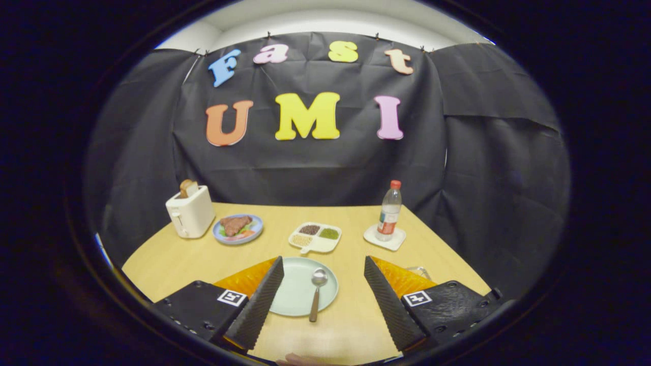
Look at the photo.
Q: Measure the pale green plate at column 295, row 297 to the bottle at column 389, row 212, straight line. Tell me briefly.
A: Roughly 15.0 inches.
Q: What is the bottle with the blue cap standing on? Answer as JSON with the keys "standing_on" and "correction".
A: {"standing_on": "a white coaster or small dish", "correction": "the bottle's cap is red, not blue"}
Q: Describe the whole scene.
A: A light wooden table is set with a toaster, a plate of food that looks like meat, a divided dish, a bottle, and a pale green plate with a spoon on it. Black cloth hangs behind the table, with colorful letters on it spelling "Fast UMI". Two gripper fingers reach in from the bottom of the view.
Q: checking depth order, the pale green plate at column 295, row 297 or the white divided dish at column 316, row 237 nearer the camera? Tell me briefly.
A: I'd say the pale green plate.
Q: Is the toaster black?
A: No, it is white.
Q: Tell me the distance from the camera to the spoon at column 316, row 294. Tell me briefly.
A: Approximately 11.1 inches.
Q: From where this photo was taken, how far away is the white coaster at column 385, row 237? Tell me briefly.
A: Roughly 19.5 inches from the viewpoint.
